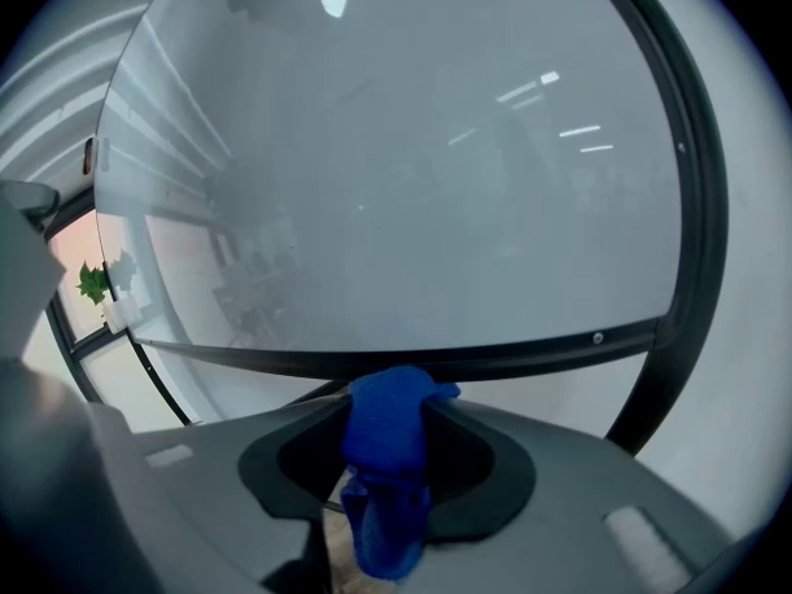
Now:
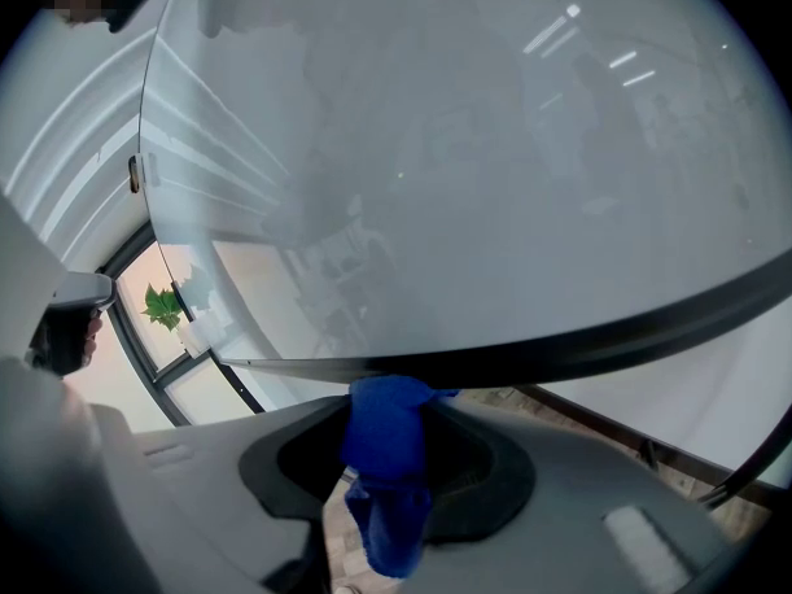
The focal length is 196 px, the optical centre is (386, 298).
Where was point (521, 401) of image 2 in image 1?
hidden
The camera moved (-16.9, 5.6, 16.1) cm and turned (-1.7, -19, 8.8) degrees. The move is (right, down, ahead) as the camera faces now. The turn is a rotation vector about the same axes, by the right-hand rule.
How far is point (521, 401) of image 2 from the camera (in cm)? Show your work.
In image 1: hidden, so can't triangulate
Depth by eye: about 78.1 cm
